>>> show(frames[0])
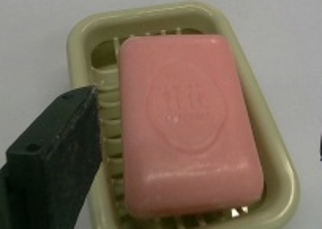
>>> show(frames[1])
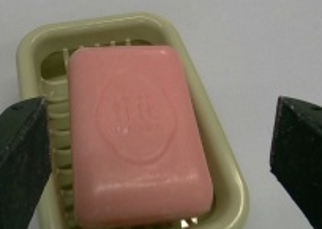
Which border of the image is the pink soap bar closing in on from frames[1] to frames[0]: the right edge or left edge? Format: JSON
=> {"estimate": "right edge"}
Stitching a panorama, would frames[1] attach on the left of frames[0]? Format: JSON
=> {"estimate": "no"}
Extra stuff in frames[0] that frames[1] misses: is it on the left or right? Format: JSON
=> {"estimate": "left"}
